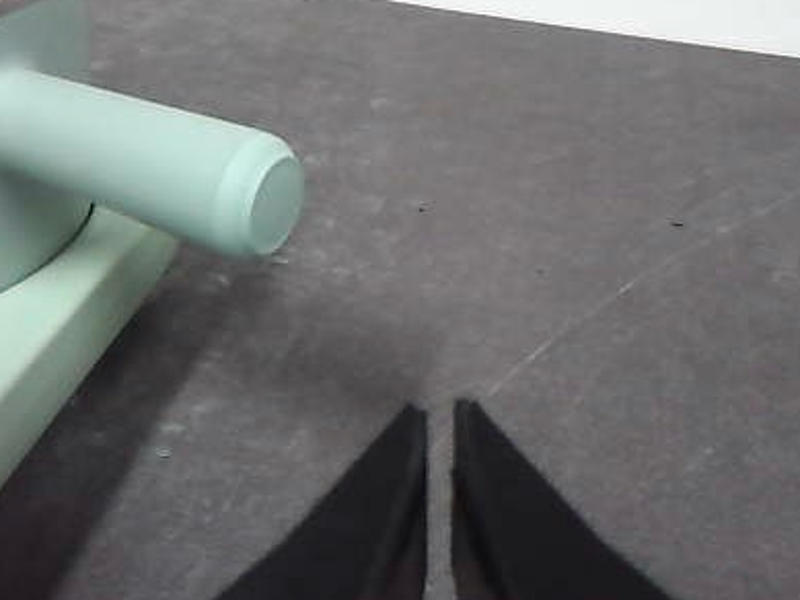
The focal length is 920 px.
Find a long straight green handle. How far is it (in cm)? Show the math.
Location: (206, 179)
Opposite edges: (117, 209), (152, 103)
Size in the image = √((152 - 117)² + (209 - 103)²) = 112 px
Physical size ≈ 2.8 cm
Depth = focal length · physical size / size in the image = 920 · 2.8 / 112 = 23.0 cm
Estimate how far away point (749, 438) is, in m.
0.330
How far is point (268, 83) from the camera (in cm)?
56.7
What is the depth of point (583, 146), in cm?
53.3
